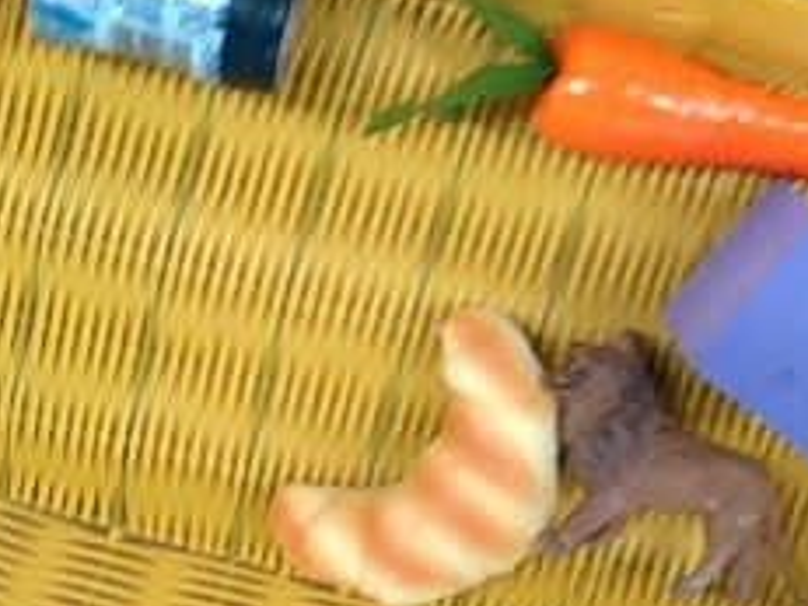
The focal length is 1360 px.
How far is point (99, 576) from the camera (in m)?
0.49
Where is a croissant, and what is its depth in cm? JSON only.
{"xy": [463, 520], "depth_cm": 46.0}
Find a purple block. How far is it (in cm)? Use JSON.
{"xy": [795, 317], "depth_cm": 41.5}
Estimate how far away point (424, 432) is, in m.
0.49
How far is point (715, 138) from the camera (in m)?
0.43
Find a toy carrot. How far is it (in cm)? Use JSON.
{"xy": [617, 92], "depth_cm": 42.5}
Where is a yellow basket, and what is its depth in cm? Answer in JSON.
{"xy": [120, 299], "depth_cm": 48.1}
